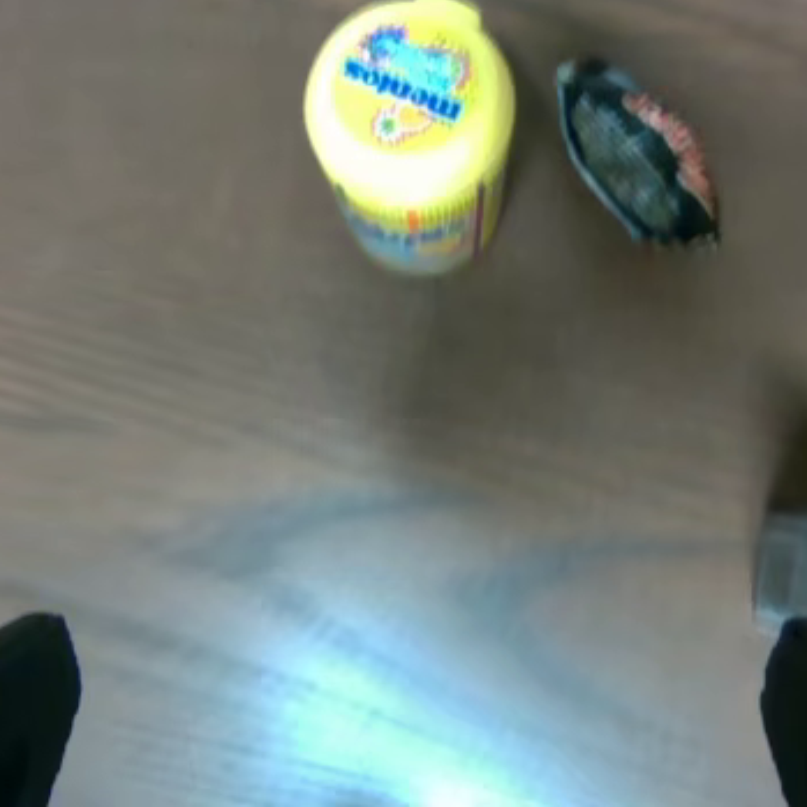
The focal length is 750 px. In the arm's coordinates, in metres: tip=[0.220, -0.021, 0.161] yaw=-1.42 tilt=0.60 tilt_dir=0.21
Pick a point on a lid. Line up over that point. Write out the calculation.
Lid: at (412, 77)
Spot straight below the gripper: (427, 557)
Error right in the image: about -0.004 m
Error up in the image: about 0.127 m
Image right, in the arm's axes = (cos(yaw), sin(yaw)) = (cos(-1.42), sin(-1.42)) = (0.150, -0.989)
Image up, in the arm's axes = (-sin(yaw), cos(yaw)) = (0.989, 0.150)
Move = error right * image right + error up * image up = -0.004 * (0.150, -0.989) + 0.127 * (0.989, 0.150) = (0.125, 0.023) m
New position = tip + move = (0.220, -0.021) + (0.125, 0.023) = (0.345, 0.002) m
Length of the move = sqrt(0.125^2 + 0.023^2) = 0.127 m
Already lined up (within 0.02 m)? 0.127 >= 0.02, so no
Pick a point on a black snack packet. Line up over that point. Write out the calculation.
Black snack packet: at (632, 144)
Spot straight below the gripper: (427, 557)
Error right in the image: about 0.072 m
Error up in the image: about 0.147 m
Image right, in the arm's axes = (cos(yaw), sin(yaw)) = (cos(-1.42), sin(-1.42)) = (0.150, -0.989)
Image up, in the arm's axes = (-sin(yaw), cos(yaw)) = (0.989, 0.150)
Move = error right * image right + error up * image up = 0.072 * (0.150, -0.989) + 0.147 * (0.989, 0.150) = (0.156, -0.049) m
New position = tip + move = (0.220, -0.021) + (0.156, -0.049) = (0.376, -0.070) m
Length of the move = sqrt(0.156^2 + (-0.049)^2) = 0.164 m
Already lined up (within 0.02 m)? 0.164 >= 0.02, so no
